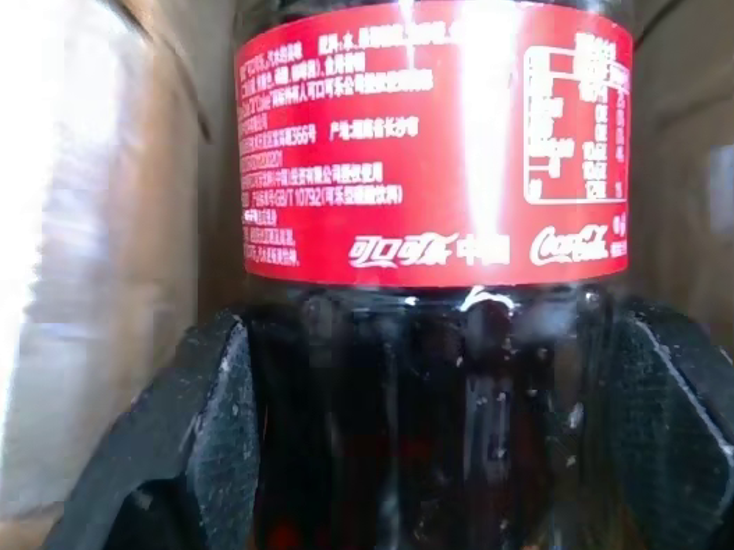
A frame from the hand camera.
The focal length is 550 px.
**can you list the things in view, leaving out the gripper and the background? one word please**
bottle

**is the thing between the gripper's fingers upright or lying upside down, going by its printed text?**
upright in the view

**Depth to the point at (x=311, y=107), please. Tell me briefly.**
Looks like 2.9 in.

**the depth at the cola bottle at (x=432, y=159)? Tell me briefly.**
2.7 in, roughly.

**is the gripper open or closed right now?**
it's partly open, with its fingers on either side of a bottle.

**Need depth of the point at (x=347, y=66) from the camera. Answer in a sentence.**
I'd say 2.8 in.

